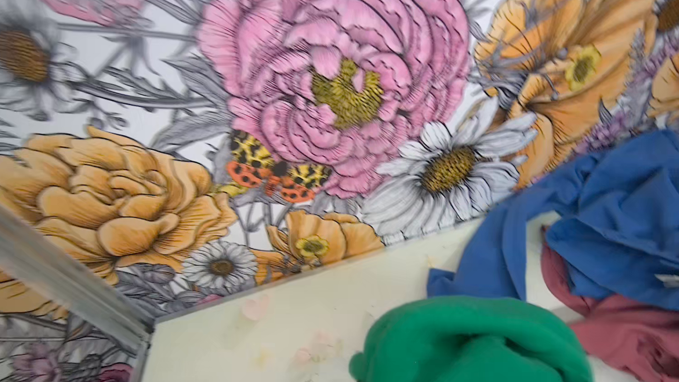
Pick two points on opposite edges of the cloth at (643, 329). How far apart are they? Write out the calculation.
Physical size ≈ 9.0 cm
Endpoints: (625, 371), (654, 307)
Size in pixels = sqrt((654 - 625)^2 + (371 - 307)^2) = 70 px
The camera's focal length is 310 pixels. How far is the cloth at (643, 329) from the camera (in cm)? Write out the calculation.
Distance = focal length * physical size / size in pixels = 310 * 9.0 / 70 = 39.9 cm
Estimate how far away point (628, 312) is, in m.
0.419
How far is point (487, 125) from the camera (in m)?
0.511
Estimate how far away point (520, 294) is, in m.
0.484
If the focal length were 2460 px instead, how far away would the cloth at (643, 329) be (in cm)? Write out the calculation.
Distance = focal length * physical size / size in pixels = 2460 * 9.0 / 70 = 316.3 cm
